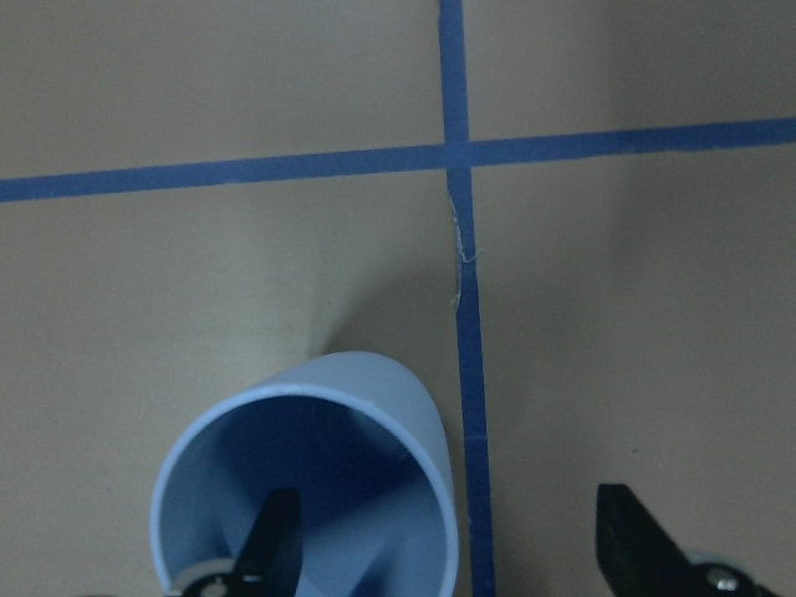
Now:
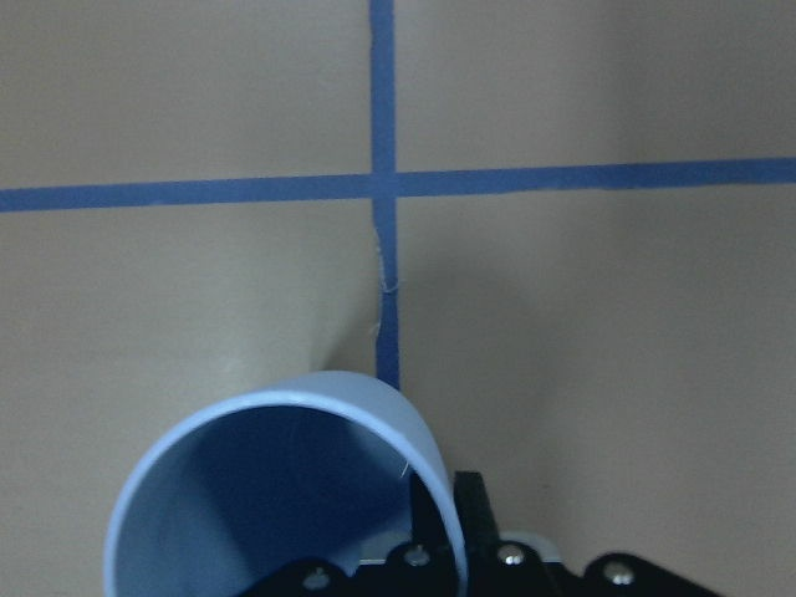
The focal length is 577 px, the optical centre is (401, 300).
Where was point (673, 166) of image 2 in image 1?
[750, 120]
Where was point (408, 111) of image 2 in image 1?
[480, 79]
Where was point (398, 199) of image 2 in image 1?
[474, 168]
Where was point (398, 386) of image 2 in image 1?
[480, 355]
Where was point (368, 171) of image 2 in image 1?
[441, 141]
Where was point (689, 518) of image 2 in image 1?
[775, 470]
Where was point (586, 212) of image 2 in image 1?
[663, 171]
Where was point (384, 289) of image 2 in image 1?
[463, 259]
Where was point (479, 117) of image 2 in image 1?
[552, 81]
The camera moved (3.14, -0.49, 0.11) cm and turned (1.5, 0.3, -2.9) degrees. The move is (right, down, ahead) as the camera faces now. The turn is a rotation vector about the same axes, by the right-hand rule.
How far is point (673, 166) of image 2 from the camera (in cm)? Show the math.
Same point in image 1: (750, 120)
Lens distortion: small
Without the rotation = (750, 120) rotated by (-1.5, -0.3, 2.9) degrees = (752, 155)
Parallax in x = 752 - 673 = 79 px
Pixels from centre = 752 - 401 = 351 px
Depth = (focal length × move right - pixels from centre × move ahead) / parallax = (577 × 3.14 - 351 × 0.11) / 79 = (1811.78 - 38.61) / 79 = 1773.17 / 79 = 22.4 cm
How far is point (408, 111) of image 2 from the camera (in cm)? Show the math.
Same point in image 1: (480, 79)
Lens distortion: small
Without the rotation = (480, 79) rotated by (-1.5, -0.3, 2.9) degrees = (487, 100)
Parallax in x = 487 - 408 = 79 px
Pixels from centre = 487 - 401 = 86 px
Depth = (focal length × move right - pixels from centre × move ahead) / parallax = (577 × 3.14 - 86 × 0.11) / 79 = (1811.78 - 9.46) / 79 = 1802.32 / 79 = 22.8 cm
